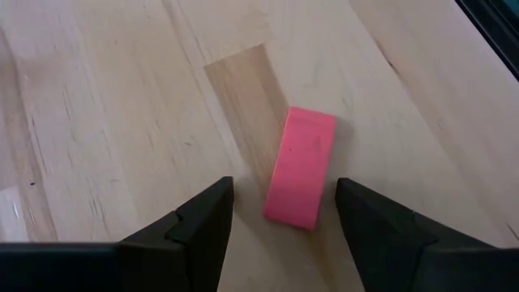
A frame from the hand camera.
Query: What length does the pink eraser near (300, 167) have?
(1) 20.7 centimetres (2) 4.8 centimetres (3) 7.8 centimetres (4) 12.7 centimetres
Result: (2) 4.8 centimetres
Query: For a 1 centimetre opening, is the pink eraser near (300, 167) narrow enough?
(1) Yes (2) No
Result: (2) No
Query: Tell me the distance between the camera and the pink eraser near (300, 167).
(1) 10.5 centimetres (2) 3.9 centimetres (3) 6.4 centimetres
Result: (1) 10.5 centimetres
Query: i need the depth for the table near (122, 122)
(1) 22.1 centimetres (2) 11.4 centimetres
Result: (2) 11.4 centimetres
